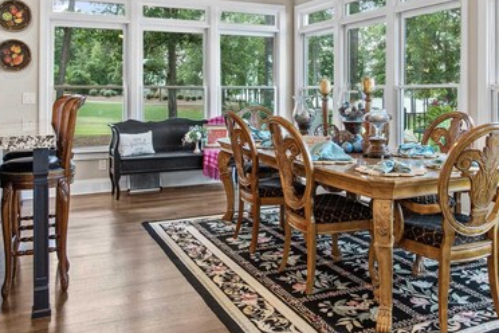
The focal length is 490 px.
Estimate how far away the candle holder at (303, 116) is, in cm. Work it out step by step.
Edges: (292, 96), (312, 128)
True size ≈ 31.1 cm
Size in the image = √((312 - 292)² + (128 - 96)²) = 38 px
Depth = focal length · true size / size in the image = 490 · 31.1 / 38 = 401.0 cm
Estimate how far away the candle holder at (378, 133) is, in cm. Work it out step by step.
Edges: (376, 108), (376, 157)
True size ≈ 32.4 cm
Size in the image = 157 - 108 = 49 px
Depth = focal length · true size / size in the image = 490 · 32.4 / 49 = 324.0 cm
